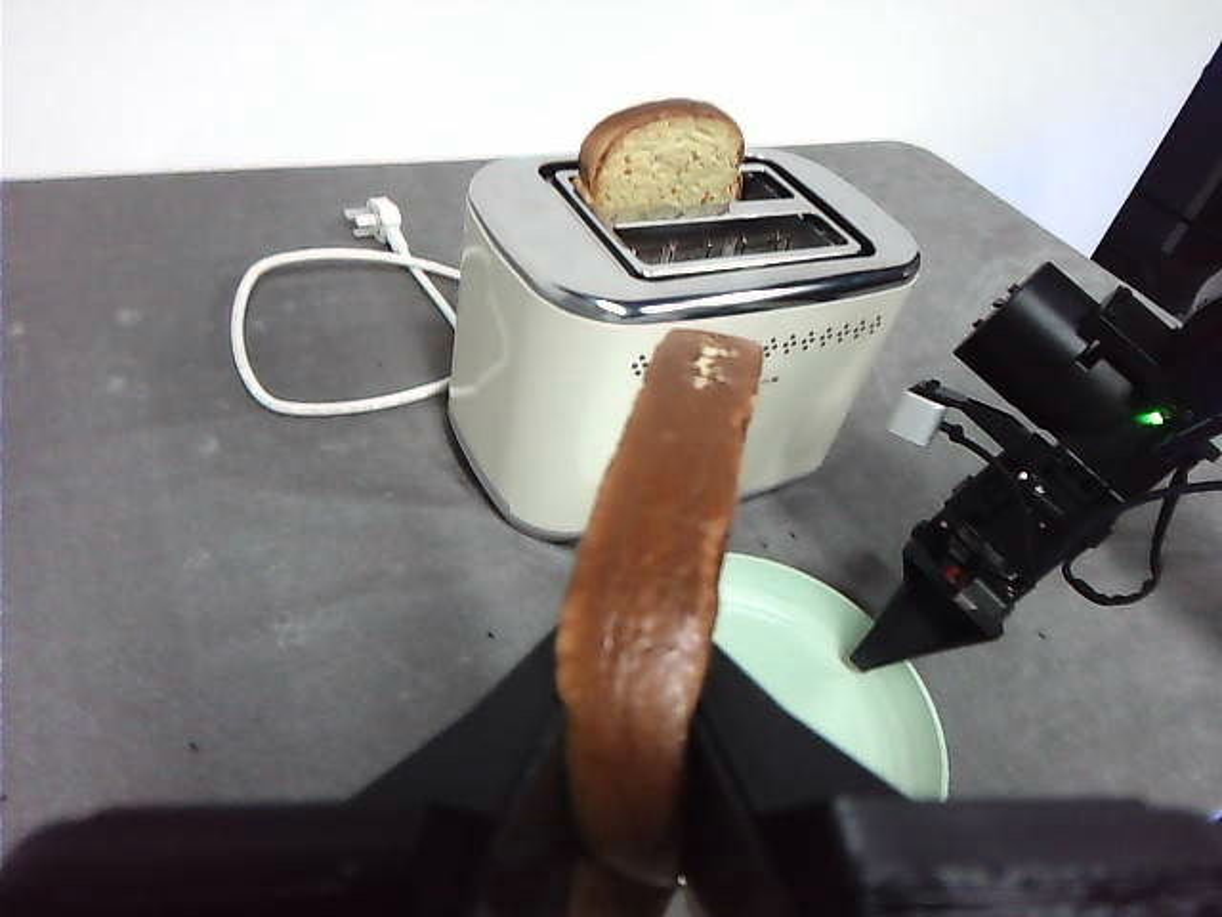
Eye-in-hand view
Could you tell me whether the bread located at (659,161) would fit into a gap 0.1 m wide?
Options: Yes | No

Yes

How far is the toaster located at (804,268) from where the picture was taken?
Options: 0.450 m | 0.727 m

0.450 m

